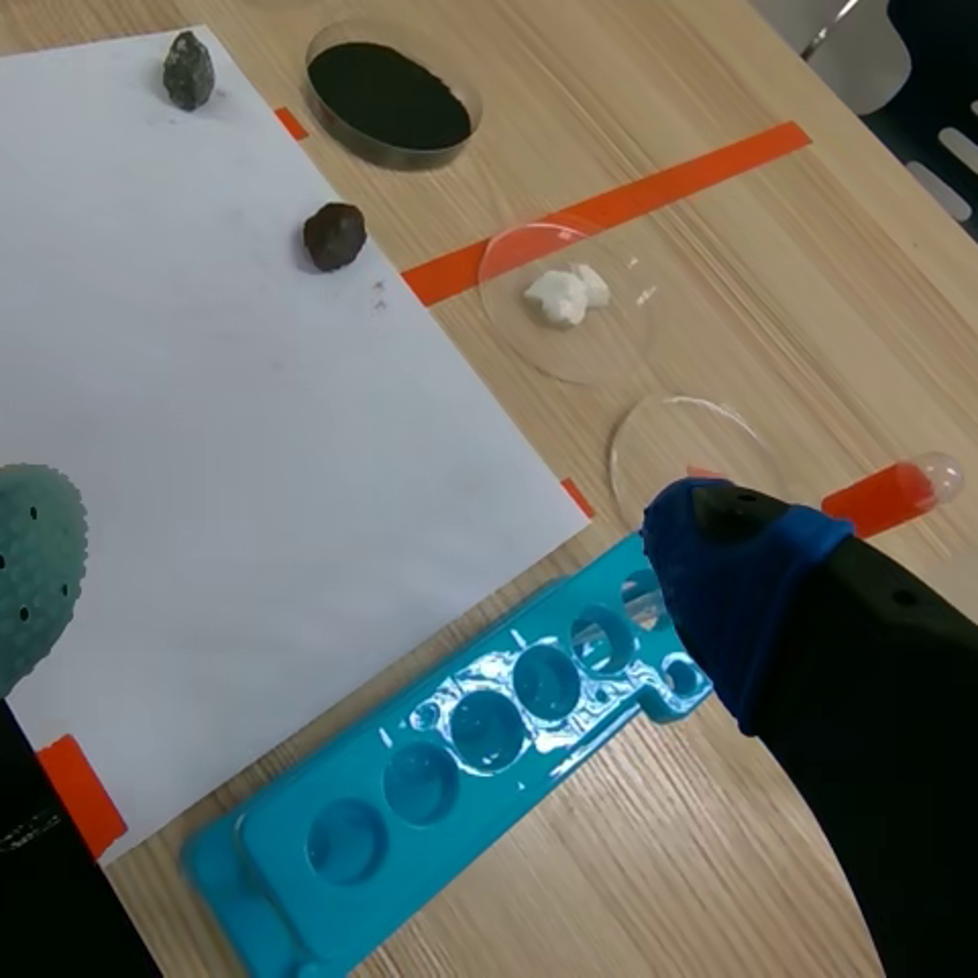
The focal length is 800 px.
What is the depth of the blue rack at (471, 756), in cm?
19.8
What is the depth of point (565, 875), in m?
0.27
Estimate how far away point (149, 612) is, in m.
0.26
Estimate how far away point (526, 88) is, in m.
0.44
